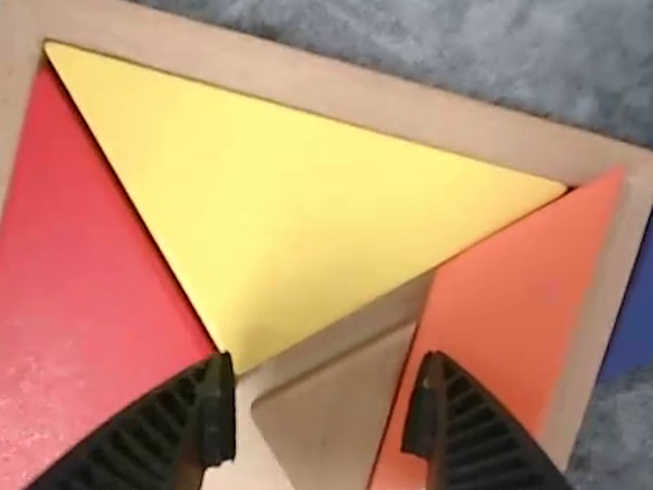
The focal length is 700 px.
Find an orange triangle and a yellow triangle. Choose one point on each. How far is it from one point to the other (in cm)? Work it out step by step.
Orange triangle: at (509, 321), depth ≈ 12.5 cm
Yellow triangle: at (276, 205), depth ≈ 12.8 cm
Gap in the image plane ≈ 4.6 cm
Depth gap = 12.8 - 12.5 = 0.3 cm
Total distance = √(gap in the image plane² + depth gap²) = √(4.6² + 0.3²) = 4.6 cm
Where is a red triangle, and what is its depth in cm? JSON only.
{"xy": [67, 315], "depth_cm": 13.2}
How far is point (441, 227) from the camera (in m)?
0.126
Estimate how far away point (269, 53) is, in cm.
12.5
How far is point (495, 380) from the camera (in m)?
0.125
